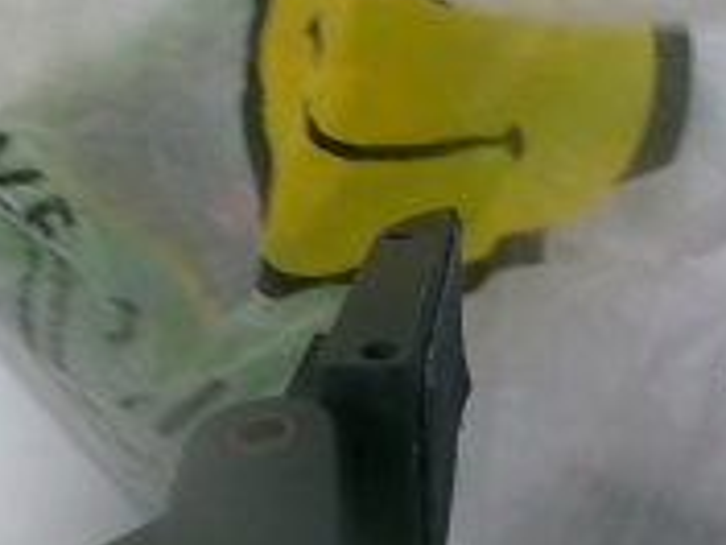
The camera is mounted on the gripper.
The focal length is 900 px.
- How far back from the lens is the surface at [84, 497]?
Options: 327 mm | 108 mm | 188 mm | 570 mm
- 188 mm
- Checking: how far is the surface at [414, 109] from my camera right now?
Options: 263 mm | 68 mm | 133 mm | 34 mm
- 133 mm
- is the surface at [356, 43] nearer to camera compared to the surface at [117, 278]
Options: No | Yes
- Yes
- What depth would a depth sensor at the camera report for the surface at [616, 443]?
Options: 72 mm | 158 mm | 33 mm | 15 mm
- 158 mm
